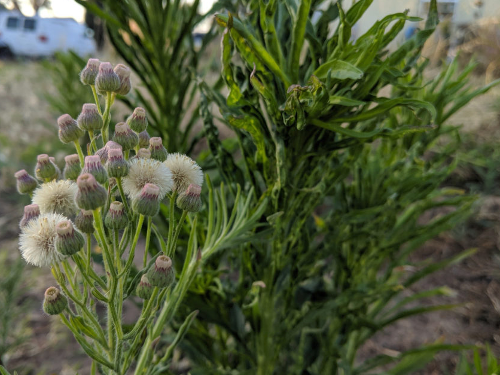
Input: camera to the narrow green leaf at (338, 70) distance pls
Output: 26.7 cm
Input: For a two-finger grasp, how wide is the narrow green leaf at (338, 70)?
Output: 0.9 cm
